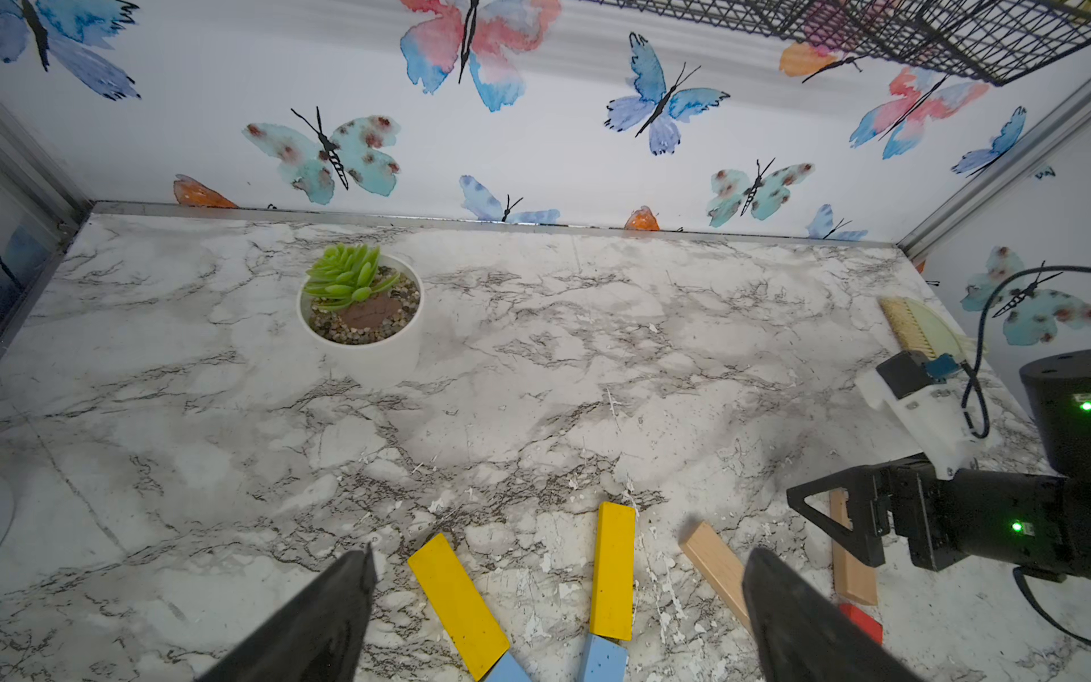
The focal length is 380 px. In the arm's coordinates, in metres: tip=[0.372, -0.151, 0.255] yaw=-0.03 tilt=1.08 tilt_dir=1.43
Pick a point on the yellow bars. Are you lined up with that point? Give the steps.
Yellow bars: at (457, 604)
Spot straight below the gripper: (485, 604)
Offset right in the image ≈ -0.020 m
Offset up in the image ≈ -0.001 m
Image right, in the arm's axes = (cos(yaw), sin(yaw)) = (cos(-0.03), sin(-0.03)) = (1.000, -0.030)
Image up, in the arm's axes = (-sin(yaw), cos(yaw)) = (0.030, 1.000)
Move = offset right × image right + offset up × image up = -0.020 × (1.000, -0.030) + (-0.001) × (0.030, 1.000) = (-0.020, 0.000) m
New position = tip + move = (0.372, -0.151) + (-0.020, 0.000) = (0.352, -0.151) m
Distance to move = √((-0.020)² + 0.000²) = 0.02000 m
Lined up (within 0.02 m)? 0.02000 ≥ 0.02, so no
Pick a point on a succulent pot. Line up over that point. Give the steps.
Succulent pot: at (361, 306)
Spot straight below the gripper: (485, 604)
Offset right in the image ≈ -0.118 m
Offset up in the image ≈ 0.180 m
Image right, in the arm's axes = (cos(yaw), sin(yaw)) = (cos(-0.03), sin(-0.03)) = (1.000, -0.030)
Image up, in the arm's axes = (-sin(yaw), cos(yaw)) = (0.030, 1.000)
Move = offset right × image right + offset up × image up = -0.118 × (1.000, -0.030) + 0.180 × (0.030, 1.000) = (-0.113, 0.184) m
New position = tip + move = (0.372, -0.151) + (-0.113, 0.184) = (0.259, 0.033) m
Distance to move = √((-0.113)² + 0.184²) = 0.216 m
Lined up before moving (within 0.02 m)? 0.216 ≥ 0.02, so no
